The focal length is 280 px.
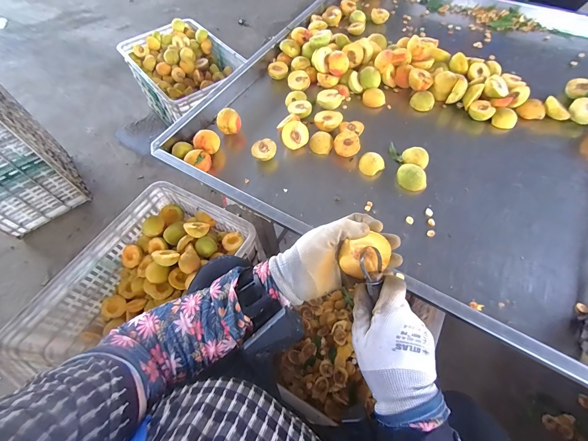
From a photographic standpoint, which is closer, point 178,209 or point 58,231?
point 178,209

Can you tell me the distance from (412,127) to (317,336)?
0.564 meters

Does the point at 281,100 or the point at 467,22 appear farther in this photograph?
the point at 467,22

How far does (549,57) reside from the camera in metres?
0.831

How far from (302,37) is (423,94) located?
15.73 inches

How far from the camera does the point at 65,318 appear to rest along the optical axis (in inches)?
28.09

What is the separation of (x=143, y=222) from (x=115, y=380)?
63.2 cm

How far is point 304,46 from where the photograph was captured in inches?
32.63

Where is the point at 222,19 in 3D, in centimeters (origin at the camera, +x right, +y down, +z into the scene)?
(-47.2, -133.3, 184.6)

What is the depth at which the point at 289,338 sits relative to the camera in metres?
0.302

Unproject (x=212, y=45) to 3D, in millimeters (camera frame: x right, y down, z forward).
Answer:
(-356, -758, 1209)

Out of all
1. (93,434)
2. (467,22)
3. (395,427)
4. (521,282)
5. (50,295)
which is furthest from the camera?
(467,22)

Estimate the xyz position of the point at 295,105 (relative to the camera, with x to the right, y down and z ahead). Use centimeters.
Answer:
(0.3, -30.1, 73.0)

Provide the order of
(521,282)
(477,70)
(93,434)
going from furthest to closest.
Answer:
(477,70) > (521,282) > (93,434)

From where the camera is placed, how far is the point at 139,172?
1154mm

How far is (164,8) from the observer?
6.345 ft

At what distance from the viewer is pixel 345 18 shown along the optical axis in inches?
39.04

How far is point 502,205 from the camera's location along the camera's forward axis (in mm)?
580

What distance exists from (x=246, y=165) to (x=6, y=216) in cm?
88.2

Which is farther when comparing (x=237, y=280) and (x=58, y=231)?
(x=58, y=231)

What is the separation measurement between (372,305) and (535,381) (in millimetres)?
784

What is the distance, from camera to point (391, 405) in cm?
27.8

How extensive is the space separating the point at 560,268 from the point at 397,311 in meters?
0.433
